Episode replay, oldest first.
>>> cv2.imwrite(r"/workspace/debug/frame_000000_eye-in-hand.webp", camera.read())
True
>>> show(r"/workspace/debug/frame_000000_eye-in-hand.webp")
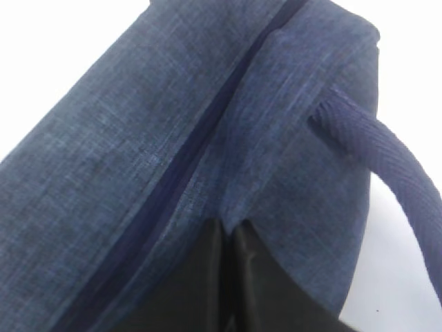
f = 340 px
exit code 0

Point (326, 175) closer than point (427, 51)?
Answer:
Yes
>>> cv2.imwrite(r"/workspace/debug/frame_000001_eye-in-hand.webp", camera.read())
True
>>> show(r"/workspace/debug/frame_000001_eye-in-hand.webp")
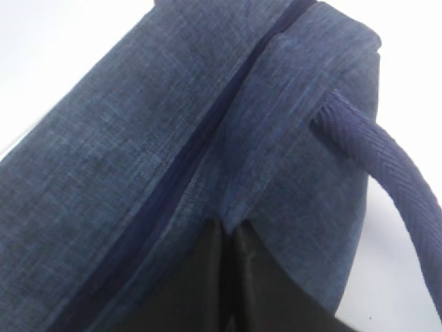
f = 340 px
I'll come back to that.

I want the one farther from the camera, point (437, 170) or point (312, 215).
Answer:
point (437, 170)
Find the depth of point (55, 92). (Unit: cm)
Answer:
37.9
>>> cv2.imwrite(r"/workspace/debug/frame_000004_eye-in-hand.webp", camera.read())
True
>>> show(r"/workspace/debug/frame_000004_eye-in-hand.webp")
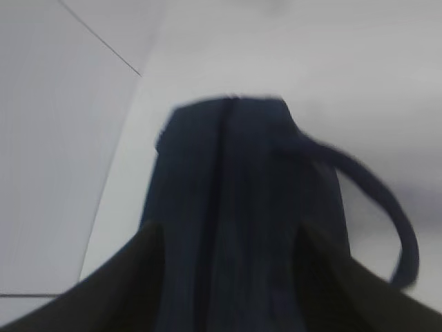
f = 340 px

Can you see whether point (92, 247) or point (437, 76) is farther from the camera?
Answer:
point (92, 247)
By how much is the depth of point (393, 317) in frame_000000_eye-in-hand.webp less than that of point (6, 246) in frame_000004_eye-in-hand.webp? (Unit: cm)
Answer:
18.7
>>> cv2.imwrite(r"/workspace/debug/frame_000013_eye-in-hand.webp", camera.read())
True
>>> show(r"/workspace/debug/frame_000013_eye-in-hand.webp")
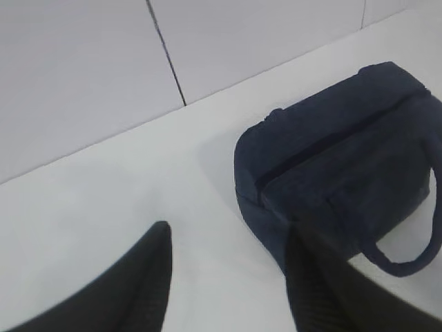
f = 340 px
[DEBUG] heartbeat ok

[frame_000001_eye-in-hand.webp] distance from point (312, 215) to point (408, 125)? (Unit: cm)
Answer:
19.9
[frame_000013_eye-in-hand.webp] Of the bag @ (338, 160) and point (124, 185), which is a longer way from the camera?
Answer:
point (124, 185)
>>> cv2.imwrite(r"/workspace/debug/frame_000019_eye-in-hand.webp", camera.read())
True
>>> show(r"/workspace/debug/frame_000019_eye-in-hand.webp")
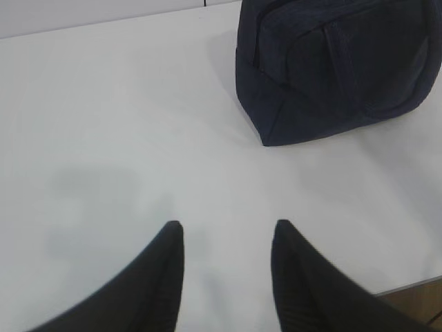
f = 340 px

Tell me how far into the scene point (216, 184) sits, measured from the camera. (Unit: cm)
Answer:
40.5
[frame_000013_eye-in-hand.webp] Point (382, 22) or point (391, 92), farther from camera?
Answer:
point (382, 22)
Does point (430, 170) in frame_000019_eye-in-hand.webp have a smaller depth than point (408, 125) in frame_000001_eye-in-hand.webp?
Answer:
No
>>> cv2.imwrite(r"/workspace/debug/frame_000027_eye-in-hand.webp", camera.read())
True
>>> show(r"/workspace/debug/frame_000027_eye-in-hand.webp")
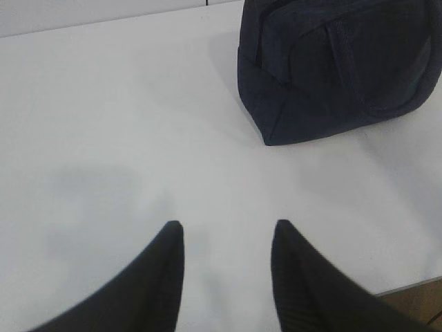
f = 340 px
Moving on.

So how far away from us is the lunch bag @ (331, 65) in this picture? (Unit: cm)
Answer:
32.6
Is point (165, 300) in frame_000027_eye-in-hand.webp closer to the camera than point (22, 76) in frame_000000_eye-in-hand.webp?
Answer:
Yes
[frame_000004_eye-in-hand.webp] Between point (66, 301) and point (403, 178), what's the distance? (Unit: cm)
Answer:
36.7
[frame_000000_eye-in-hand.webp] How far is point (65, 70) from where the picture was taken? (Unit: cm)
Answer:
37.5
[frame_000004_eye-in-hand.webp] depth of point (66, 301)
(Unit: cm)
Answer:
7.2
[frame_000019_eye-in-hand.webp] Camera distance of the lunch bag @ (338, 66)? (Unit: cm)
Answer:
31.9
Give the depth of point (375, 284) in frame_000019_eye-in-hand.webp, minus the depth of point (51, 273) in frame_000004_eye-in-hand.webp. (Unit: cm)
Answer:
-12.7
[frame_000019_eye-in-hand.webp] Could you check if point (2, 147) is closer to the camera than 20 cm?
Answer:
No
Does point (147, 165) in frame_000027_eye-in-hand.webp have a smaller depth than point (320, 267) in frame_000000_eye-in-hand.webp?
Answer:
No
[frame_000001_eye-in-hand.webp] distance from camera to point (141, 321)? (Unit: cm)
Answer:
6.4
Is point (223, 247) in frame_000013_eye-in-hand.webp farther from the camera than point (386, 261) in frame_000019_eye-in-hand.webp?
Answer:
Yes
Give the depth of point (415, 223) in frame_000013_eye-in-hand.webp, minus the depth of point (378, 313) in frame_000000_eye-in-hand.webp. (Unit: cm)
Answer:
21.5
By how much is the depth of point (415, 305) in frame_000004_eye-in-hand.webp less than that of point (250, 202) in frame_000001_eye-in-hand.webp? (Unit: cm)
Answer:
4.4
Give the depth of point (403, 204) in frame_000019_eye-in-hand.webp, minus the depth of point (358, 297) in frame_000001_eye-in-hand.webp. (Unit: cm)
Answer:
15.2
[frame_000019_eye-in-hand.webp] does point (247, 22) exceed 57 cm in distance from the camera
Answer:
No
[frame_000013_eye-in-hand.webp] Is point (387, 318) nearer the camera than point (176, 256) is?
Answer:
Yes
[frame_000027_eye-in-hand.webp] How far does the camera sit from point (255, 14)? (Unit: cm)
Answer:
36.2
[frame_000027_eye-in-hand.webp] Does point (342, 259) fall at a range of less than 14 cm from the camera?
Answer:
No
